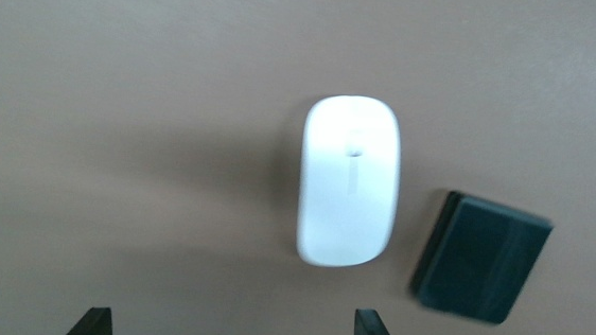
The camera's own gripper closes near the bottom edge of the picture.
how far is the white mouse seen at column 352, row 138 in front of gripper along the direction its pointing
Tell me briefly.
6.9 centimetres along the approach axis.

alignment move for the white mouse seen at column 352, row 138? Tell me briefly.
Go 6.1 centimetres to the right and 7.0 centimetres up.

